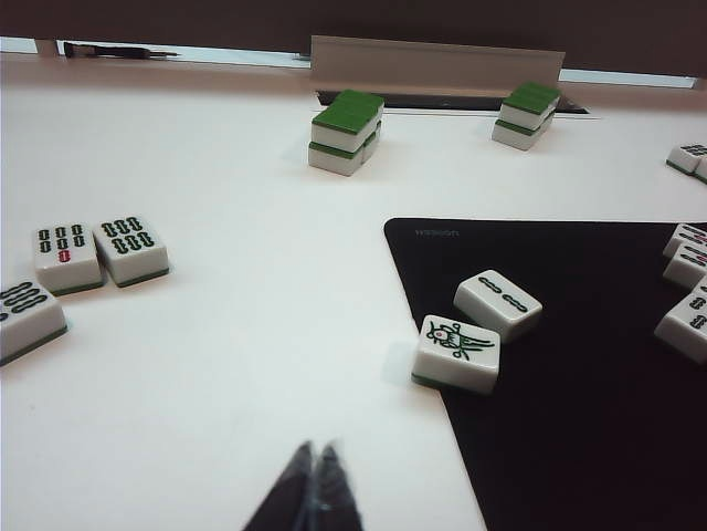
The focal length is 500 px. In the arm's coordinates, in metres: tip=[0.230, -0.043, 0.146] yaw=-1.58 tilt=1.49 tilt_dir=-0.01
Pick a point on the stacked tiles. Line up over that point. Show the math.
Stacked tiles: pixel (346, 129)
Going straight down, the gripper lands: below the image
Gap right in the image ≈ -0.005 m
Gap up in the image ≈ 0.383 m
Image right, in the arm's axes = (cos(yaw), sin(yaw)) = (cos(-1.58), sin(-1.58)) = (-0.009, -1.000)
Image up, in the arm's axes = (-sin(yaw), cos(yaw)) = (1.000, -0.009)
Move = gap right · image right + gap up · image up = -0.005 · (-0.009, -1.000) + 0.383 · (1.000, -0.009) = (0.383, 0.002) m
New position = tip + move = (0.230, -0.043) + (0.383, 0.002) = (0.613, -0.041) m
Length of the move = √(0.383² + 0.002²) = 0.383 m
Lined up before moving (within 0.02 m)? 0.383 ≥ 0.02, so no
